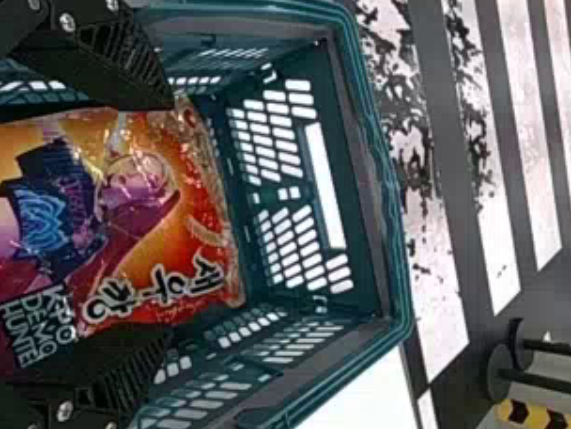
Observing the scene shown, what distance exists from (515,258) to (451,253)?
0.797 metres

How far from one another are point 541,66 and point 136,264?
3.571m

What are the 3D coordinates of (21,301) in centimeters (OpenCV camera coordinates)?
(-14.3, 4.8, 23.4)

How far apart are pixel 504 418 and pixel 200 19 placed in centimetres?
265.8

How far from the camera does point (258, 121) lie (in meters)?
0.321

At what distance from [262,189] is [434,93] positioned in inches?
74.08

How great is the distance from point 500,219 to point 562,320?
1312 millimetres

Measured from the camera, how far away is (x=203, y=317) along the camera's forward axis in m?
0.326

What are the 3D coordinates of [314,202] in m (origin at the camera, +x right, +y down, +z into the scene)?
(0.022, -0.009, 0.293)

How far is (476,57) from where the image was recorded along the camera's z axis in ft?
7.406

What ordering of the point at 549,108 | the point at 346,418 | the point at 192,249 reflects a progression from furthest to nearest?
the point at 549,108 > the point at 346,418 > the point at 192,249

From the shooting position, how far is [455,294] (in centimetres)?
198.7

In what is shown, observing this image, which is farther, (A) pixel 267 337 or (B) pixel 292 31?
(A) pixel 267 337

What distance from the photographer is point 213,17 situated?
0.195m

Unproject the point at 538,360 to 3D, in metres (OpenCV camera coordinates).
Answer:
(1.669, 0.966, 2.534)

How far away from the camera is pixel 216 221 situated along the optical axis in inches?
11.99

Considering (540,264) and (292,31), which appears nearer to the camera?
(292,31)

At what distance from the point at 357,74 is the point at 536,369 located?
2.950 meters

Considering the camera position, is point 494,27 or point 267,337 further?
point 494,27

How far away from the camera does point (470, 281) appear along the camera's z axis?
6.869 ft

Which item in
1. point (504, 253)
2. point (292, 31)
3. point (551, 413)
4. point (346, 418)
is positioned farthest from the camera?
point (504, 253)

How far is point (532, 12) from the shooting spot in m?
2.866

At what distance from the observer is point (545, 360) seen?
2.518 metres
